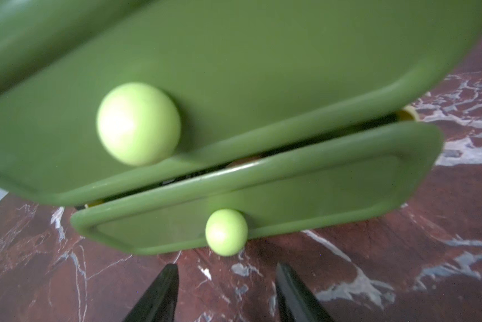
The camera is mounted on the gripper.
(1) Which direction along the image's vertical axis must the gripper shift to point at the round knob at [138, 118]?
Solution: up
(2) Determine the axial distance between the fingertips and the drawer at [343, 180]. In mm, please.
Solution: roughly 12 millimeters
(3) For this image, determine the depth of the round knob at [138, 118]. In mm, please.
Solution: roughly 54 millimeters
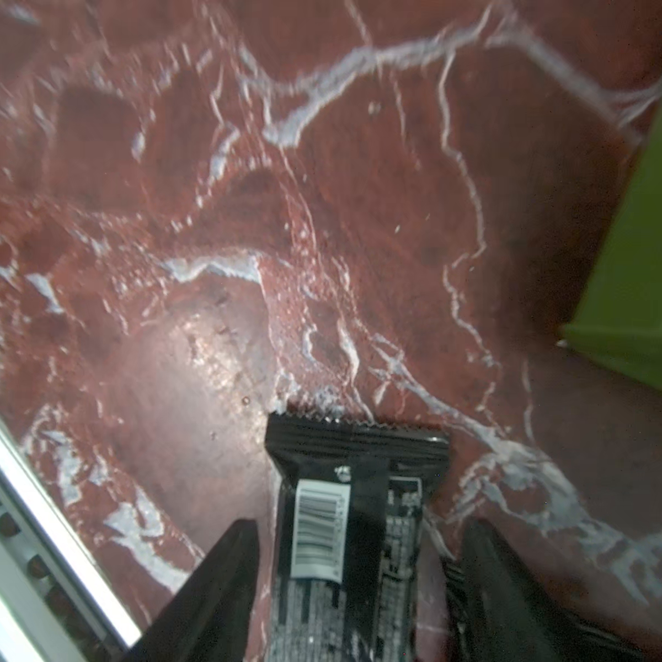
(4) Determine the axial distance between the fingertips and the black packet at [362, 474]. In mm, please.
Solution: roughly 14 millimeters
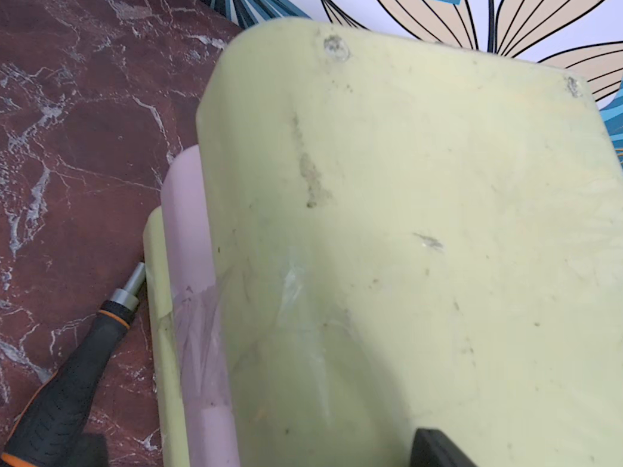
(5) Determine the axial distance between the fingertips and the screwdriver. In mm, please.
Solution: roughly 96 millimeters
